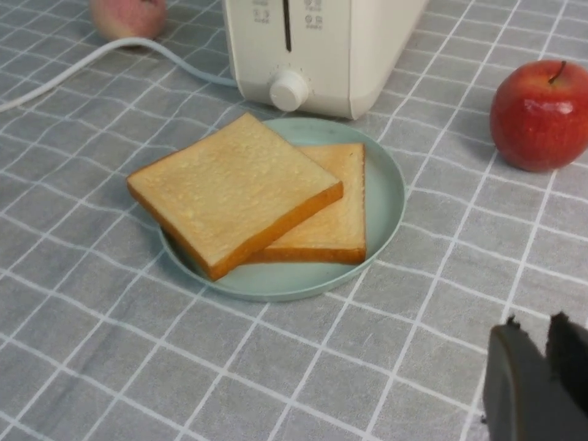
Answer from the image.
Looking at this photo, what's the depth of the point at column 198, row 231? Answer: about 14.8 inches
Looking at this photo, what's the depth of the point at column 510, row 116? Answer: about 15.9 inches
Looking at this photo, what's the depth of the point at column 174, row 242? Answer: about 15.8 inches
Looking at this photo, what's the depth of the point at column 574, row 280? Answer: about 14.3 inches
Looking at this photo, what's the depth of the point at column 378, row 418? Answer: about 12.3 inches
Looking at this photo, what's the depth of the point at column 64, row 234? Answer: about 17.3 inches
